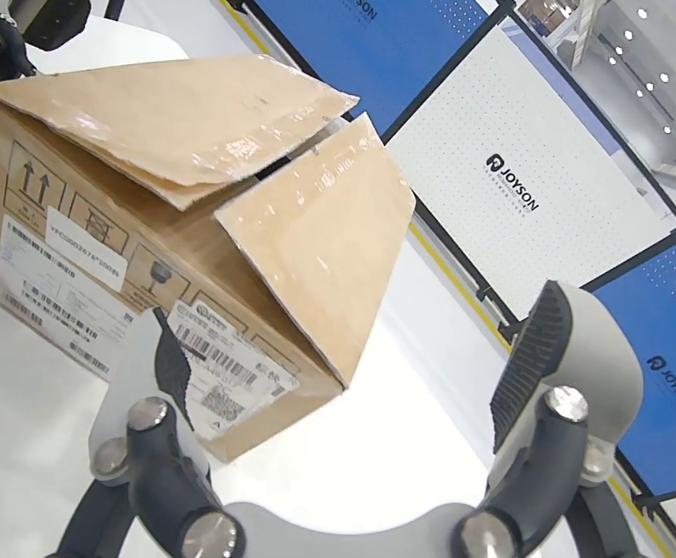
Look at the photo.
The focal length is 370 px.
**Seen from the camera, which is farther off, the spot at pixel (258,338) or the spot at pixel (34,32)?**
The spot at pixel (34,32).

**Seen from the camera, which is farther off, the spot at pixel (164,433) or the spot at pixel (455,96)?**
The spot at pixel (455,96).

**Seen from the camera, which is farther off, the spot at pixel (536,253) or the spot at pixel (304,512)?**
The spot at pixel (536,253).

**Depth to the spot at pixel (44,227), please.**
220 millimeters.

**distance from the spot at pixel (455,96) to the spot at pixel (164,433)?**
2382 millimeters.

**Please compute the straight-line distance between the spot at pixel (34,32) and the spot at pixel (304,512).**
445 millimeters.

